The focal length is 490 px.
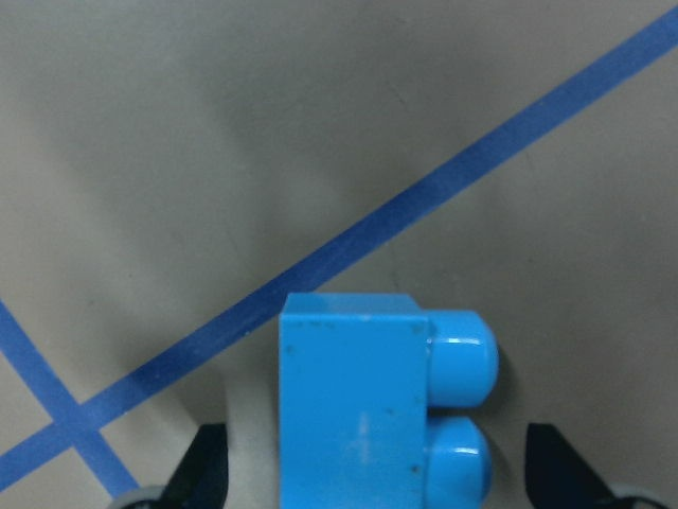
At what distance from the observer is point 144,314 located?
15.2 centimetres

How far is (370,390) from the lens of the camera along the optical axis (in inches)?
4.85

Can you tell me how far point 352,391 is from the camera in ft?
0.404

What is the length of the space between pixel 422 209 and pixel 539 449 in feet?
0.247

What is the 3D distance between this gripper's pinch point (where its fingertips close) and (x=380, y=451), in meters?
0.036

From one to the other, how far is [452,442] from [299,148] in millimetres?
94

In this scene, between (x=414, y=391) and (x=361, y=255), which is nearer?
(x=414, y=391)

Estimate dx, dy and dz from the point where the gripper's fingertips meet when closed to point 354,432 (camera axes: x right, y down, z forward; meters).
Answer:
(-0.009, -0.013, -0.036)

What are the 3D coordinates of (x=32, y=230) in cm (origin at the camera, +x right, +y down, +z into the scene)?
(-9.4, -0.8, 14.9)

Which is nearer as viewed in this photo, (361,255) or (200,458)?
(200,458)

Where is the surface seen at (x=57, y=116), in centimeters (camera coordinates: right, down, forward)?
(-8.4, -4.2, 14.5)

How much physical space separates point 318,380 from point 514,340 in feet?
0.225

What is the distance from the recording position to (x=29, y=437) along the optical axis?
156mm

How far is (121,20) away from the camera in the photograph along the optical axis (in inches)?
5.62

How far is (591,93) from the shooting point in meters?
0.147

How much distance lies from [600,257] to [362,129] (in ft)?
0.273

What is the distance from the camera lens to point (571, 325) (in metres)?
0.155

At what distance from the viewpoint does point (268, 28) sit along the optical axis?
144 mm

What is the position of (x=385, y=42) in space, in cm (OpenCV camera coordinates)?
(1.3, -6.3, 14.5)

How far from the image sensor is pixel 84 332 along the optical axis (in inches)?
6.00

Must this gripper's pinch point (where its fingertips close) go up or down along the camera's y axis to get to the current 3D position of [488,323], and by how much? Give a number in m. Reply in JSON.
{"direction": "up", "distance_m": 0.036}

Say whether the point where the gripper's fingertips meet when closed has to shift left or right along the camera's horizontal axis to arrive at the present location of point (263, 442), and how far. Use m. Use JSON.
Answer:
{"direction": "left", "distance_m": 0.038}

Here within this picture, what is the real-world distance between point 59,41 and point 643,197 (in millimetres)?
181

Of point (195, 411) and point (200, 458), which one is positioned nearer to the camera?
point (200, 458)

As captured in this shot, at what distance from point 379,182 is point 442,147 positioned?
0.021m
